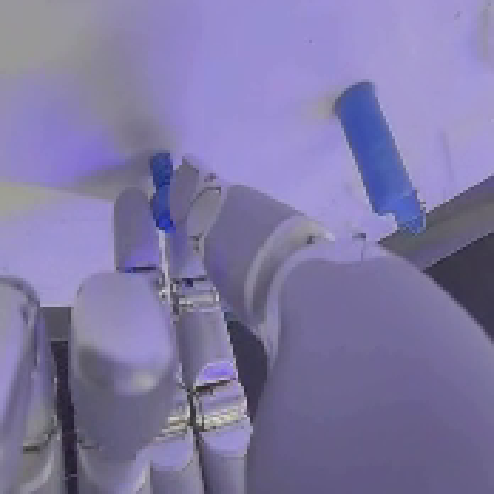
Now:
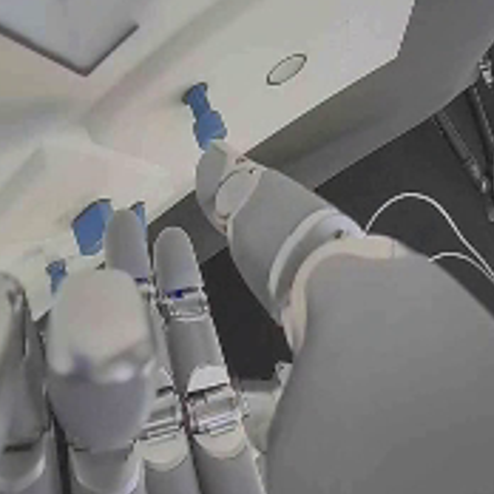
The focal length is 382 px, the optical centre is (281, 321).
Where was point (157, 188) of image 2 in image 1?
[434, 194]
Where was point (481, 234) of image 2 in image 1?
out of view
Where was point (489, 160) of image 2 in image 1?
out of view
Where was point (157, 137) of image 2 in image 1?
[463, 150]
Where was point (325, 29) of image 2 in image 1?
out of view
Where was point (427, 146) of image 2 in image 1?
out of view
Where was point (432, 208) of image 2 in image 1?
out of view
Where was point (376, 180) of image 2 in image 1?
out of view
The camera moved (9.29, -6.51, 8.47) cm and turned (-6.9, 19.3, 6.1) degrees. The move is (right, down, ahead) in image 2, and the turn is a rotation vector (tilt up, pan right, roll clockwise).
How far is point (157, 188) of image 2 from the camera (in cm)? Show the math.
Match in image 1: (434, 194)
Lens distortion: too large to triangulate
Estimated depth: about 23.4 cm
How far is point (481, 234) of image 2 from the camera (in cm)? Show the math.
Match in image 1: out of view, so can't triangulate
Estimated depth: about 66.6 cm
